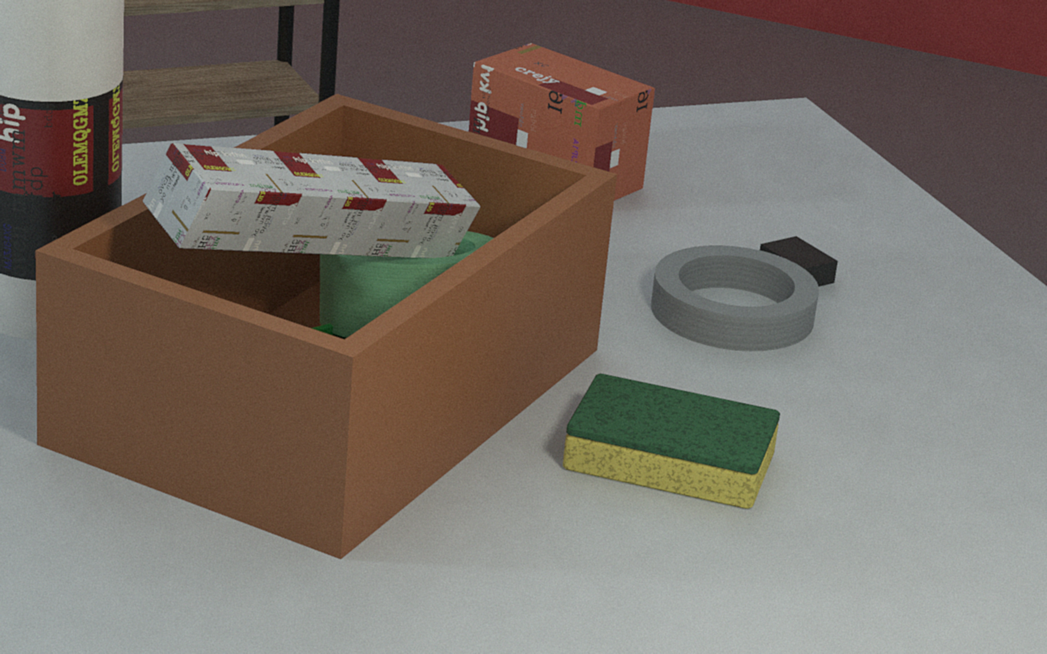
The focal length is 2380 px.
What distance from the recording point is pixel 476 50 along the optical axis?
4.448m

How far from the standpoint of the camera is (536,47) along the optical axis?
1743 millimetres

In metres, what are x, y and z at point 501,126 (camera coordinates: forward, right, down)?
(1.706, -0.016, -0.144)

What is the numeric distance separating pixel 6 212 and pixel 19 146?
1.75 inches

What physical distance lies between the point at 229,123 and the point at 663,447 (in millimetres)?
2788

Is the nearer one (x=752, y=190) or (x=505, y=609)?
(x=505, y=609)

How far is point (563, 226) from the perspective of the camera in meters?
1.385

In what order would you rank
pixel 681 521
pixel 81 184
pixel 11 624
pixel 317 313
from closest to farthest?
pixel 11 624, pixel 681 521, pixel 81 184, pixel 317 313

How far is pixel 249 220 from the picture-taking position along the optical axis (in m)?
1.279

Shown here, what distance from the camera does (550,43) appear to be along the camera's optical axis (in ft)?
14.813

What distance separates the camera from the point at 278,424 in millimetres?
1233

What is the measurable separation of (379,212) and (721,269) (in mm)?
323

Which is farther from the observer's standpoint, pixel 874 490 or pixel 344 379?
pixel 874 490

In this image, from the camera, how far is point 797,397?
1454 millimetres

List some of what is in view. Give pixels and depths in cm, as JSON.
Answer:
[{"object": "sponge", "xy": [671, 440], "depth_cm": 133.3}]

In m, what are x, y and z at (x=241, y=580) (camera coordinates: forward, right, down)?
(1.221, -0.145, 0.130)

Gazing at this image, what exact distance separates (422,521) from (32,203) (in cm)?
31.3

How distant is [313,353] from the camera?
120.5 centimetres
